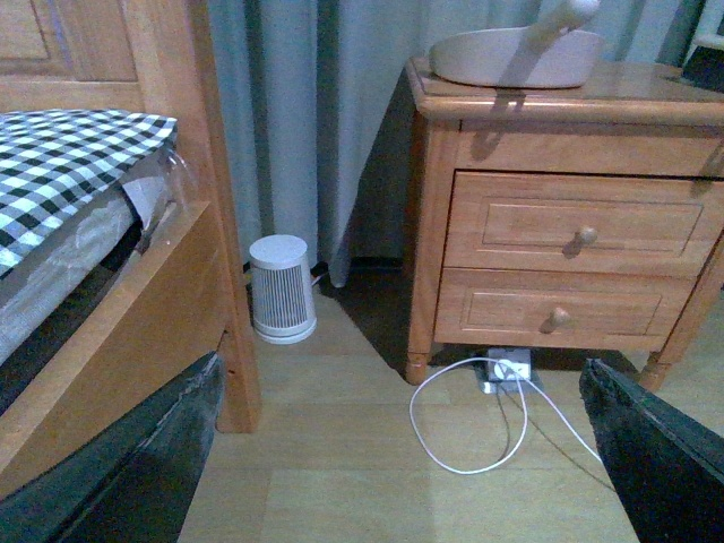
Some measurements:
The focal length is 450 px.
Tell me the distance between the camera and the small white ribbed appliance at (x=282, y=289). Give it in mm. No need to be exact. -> 893 mm
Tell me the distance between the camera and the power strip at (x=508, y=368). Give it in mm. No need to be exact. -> 836 mm
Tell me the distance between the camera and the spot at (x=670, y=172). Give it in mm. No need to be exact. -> 584 mm
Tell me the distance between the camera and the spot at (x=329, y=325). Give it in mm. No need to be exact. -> 1017 mm
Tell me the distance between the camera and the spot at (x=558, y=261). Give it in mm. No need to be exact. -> 665 mm
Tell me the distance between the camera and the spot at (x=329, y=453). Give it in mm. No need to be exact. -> 730 mm
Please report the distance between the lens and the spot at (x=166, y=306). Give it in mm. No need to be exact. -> 399 mm
